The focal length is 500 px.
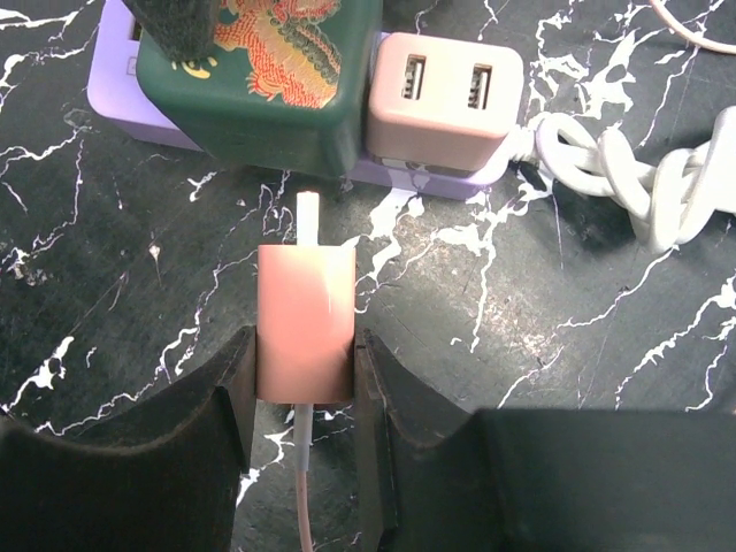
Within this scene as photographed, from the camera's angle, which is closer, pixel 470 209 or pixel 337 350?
pixel 337 350

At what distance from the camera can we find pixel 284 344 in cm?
12.8

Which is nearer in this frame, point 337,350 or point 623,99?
point 337,350

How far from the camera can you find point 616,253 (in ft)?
0.698

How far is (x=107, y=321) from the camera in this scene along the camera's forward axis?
8.16 inches

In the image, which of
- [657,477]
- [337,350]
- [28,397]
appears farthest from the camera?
[28,397]

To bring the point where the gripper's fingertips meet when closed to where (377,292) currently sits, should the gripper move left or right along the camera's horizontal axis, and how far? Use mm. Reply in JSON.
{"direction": "right", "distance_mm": 22}

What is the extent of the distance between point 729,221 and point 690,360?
0.059m

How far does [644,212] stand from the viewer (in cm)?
17.4

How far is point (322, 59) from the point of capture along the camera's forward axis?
0.119 metres

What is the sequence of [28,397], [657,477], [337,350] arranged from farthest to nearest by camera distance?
1. [28,397]
2. [337,350]
3. [657,477]

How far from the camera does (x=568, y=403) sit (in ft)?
0.692

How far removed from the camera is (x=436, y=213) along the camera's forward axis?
0.693 ft

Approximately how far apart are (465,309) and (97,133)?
0.176 meters

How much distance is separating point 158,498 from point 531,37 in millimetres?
221

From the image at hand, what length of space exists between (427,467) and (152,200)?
19.3 cm

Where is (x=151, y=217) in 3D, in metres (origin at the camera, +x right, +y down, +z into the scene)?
(-0.094, -0.025, 0.209)

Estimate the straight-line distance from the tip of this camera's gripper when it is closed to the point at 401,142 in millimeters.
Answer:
65

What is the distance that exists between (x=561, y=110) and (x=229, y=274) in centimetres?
15.5

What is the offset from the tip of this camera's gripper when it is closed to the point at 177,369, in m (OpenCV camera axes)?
(-0.063, 0.021, 0.059)

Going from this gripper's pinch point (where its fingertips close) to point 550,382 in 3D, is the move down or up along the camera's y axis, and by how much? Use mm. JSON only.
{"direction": "down", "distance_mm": 25}

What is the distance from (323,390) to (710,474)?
10.3 cm

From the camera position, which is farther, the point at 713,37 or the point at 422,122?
the point at 713,37

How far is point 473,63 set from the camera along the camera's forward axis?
0.448ft

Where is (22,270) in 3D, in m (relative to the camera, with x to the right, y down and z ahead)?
(-0.152, -0.002, 0.207)

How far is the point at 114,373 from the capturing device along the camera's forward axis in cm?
20.7

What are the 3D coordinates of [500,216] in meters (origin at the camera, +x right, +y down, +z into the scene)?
(0.055, -0.025, 0.212)
